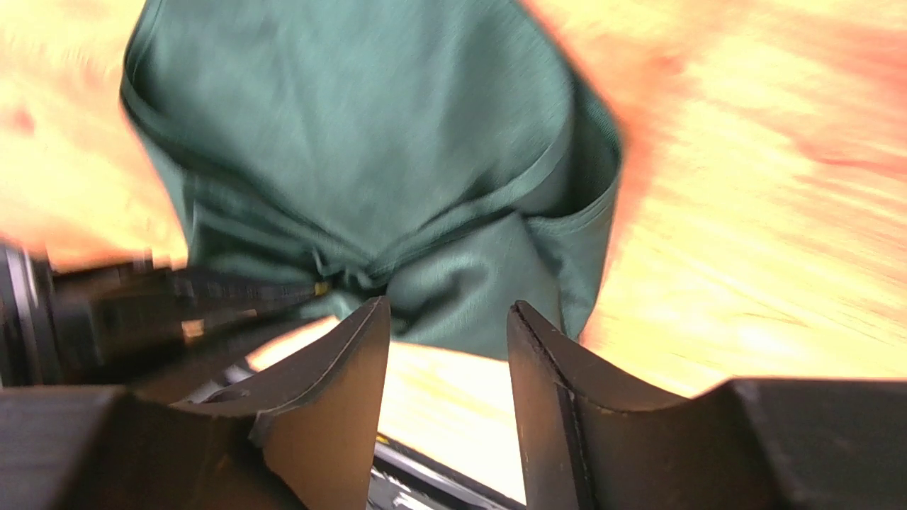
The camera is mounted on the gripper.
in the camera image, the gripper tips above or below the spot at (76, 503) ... Above
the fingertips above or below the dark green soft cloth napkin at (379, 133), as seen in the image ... Below
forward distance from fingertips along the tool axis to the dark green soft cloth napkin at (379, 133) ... 0.093 m
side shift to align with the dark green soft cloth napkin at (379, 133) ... Left: 0.031 m
